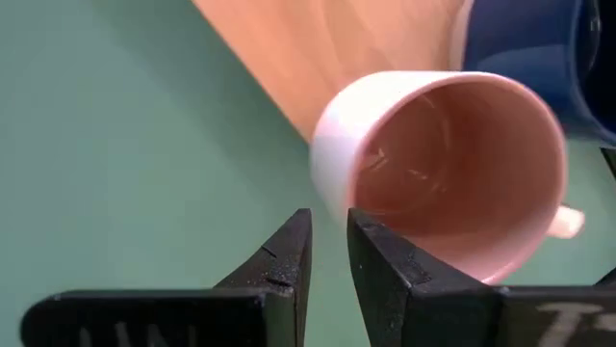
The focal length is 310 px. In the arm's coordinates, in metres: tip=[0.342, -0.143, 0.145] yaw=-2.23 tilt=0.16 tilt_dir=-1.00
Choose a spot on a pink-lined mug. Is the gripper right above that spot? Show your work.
Pink-lined mug: pixel (437, 148)
Where the gripper would land: (325, 197)
Gap right in the picture ≈ 0.079 m
Gap up in the picture ≈ 0.013 m
Picture right, in the arm's axes = (cos(yaw), sin(yaw)) = (cos(-2.23), sin(-2.23)) = (-0.612, -0.790)
Picture up, in the arm's axes = (-sin(yaw), cos(yaw)) = (0.790, -0.612)
Move = gap right × picture right + gap up × picture up = 0.079 × (-0.612, -0.790) + 0.013 × (0.790, -0.612) = (-0.038, -0.070) m
Target = tip + move = (0.342, -0.143) + (-0.038, -0.070) = (0.304, -0.213) m
Length of the move = √((-0.038)² + (-0.070)²) = 0.080 m
Lined up (within 0.02 m)? 0.080 ≥ 0.02, so no
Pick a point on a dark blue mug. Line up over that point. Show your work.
Dark blue mug: pixel (542, 41)
Where the gripper would land: (325, 197)
Gap right in the picture ≈ 0.101 m
Gap up in the picture ≈ 0.069 m
Picture right, in the arm's axes = (cos(yaw), sin(yaw)) = (cos(-2.23), sin(-2.23)) = (-0.612, -0.790)
Picture up, in the arm's axes = (-sin(yaw), cos(yaw)) = (0.790, -0.612)
Move = gap right × picture right + gap up × picture up = 0.101 × (-0.612, -0.790) + 0.069 × (0.790, -0.612) = (-0.007, -0.122) m
Target = tip + move = (0.342, -0.143) + (-0.007, -0.122) = (0.335, -0.265) m
Length of the move = √((-0.007)² + (-0.122)²) = 0.122 m
Lined up to begin with (within 0.02 m)? 0.122 ≥ 0.02, so no
